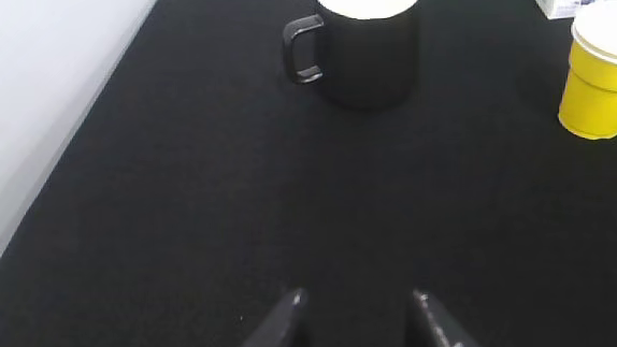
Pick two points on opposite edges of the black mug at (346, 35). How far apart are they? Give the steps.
True size ≈ 10.6 cm
Edge pixels: (283, 34), (417, 37)
Size in pixels = √((417 − 283)² + (37 − 34)²) = 134 px
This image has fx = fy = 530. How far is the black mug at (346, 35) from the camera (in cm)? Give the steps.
Depth = focal length × true size ÷ size in pixels = 530 × 10.6 ÷ 134 = 41.9 cm
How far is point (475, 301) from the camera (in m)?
0.316
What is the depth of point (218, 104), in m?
0.442
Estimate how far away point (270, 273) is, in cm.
33.2
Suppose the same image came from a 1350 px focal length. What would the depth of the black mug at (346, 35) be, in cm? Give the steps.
Depth = focal length × true size ÷ size in pixels = 1350 × 10.6 ÷ 134 = 106.8 cm
